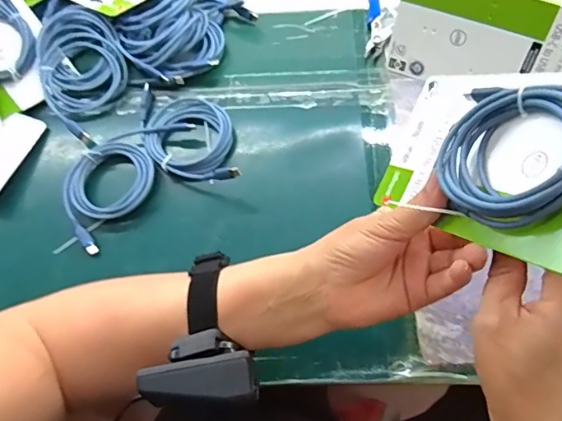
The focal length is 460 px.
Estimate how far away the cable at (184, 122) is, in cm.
45.3
